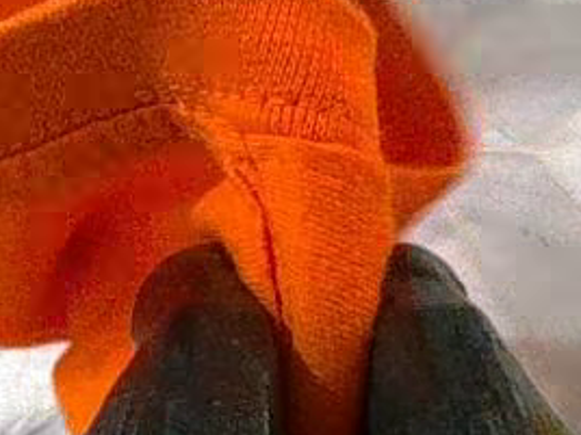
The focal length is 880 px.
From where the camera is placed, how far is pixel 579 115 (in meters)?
0.909

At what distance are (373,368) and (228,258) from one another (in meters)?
0.016

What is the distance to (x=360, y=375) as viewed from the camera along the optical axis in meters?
0.074

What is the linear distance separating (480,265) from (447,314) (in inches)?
30.38

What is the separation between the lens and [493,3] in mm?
968

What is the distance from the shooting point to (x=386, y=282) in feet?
0.244

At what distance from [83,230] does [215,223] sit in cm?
3.9

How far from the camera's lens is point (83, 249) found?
0.117 m

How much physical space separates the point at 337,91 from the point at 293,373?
0.024 metres

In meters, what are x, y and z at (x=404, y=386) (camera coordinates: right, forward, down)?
(0.008, 0.065, 0.012)

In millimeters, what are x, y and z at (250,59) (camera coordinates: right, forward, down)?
(-4, 76, -13)

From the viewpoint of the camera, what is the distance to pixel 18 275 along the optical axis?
12.5cm

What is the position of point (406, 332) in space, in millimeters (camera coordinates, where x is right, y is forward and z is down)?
(9, 68, 9)

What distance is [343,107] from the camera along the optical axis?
7.6 centimetres

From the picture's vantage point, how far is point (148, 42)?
7.8 centimetres

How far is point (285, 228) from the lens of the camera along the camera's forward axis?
74 mm
